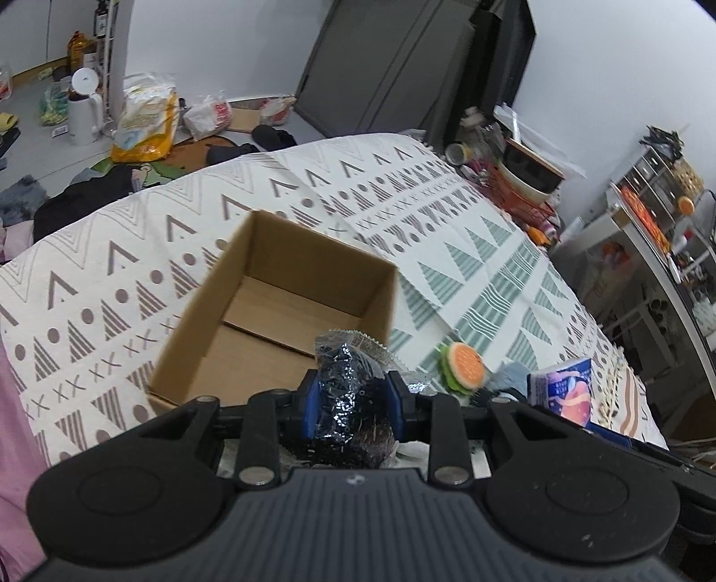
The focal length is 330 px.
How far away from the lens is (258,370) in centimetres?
29.8

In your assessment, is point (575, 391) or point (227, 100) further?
point (227, 100)

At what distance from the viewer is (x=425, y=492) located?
55mm

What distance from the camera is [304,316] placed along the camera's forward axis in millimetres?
347

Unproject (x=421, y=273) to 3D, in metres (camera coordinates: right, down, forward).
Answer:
(0.094, -0.036, 0.462)

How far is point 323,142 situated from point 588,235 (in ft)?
2.04

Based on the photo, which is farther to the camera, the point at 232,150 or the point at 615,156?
the point at 232,150

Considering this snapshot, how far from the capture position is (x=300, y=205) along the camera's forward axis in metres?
0.44

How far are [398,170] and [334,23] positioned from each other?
1161 millimetres

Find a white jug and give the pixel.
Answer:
[85,107]

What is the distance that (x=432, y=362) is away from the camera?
375 millimetres

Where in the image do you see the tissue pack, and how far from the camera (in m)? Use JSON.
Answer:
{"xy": [563, 390], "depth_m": 0.154}

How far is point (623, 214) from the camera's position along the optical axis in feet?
1.62

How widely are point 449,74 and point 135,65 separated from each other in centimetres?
101.3

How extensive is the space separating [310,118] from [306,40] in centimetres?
41.0

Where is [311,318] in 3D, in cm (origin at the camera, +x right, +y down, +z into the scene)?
(-4.5, 2.1, 34.8)

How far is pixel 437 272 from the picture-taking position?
473 millimetres

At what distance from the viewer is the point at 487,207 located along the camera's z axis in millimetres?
645

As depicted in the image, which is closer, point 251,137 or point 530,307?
point 530,307
